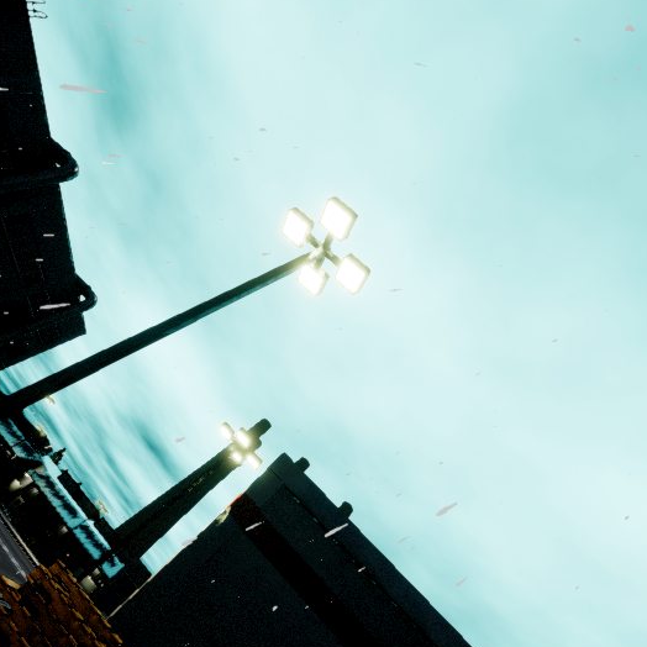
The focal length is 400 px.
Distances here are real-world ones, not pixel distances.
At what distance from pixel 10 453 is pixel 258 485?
7513 centimetres

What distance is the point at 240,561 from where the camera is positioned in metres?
14.3

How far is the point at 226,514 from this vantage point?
49.2ft

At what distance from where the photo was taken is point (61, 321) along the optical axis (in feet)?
126

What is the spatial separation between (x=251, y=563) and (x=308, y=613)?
8.92 feet

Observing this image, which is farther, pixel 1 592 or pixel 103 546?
pixel 103 546

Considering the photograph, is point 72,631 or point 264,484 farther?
point 264,484

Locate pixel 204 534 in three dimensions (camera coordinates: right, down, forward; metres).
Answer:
(-4.47, 7.84, 14.30)

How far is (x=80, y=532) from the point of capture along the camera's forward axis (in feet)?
213

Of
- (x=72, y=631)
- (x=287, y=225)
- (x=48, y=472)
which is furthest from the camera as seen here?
(x=48, y=472)

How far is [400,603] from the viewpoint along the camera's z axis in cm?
1491

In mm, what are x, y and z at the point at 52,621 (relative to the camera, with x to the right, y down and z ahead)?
(-4150, 4549, 5780)

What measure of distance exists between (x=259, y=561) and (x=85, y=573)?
581cm

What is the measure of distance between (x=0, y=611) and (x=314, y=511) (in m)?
11.9

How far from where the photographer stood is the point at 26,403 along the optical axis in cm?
509

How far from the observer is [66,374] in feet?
17.7

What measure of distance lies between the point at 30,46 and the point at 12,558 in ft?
133

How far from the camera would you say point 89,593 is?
63785 millimetres

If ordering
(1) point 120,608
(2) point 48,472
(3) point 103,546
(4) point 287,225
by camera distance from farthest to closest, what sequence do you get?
(2) point 48,472, (3) point 103,546, (1) point 120,608, (4) point 287,225

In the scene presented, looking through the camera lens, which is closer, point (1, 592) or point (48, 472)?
point (1, 592)

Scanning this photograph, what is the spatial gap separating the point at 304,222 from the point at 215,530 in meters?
12.0

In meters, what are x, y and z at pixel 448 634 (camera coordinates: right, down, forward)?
(4.87, 12.13, 14.75)

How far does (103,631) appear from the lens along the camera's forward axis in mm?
5897
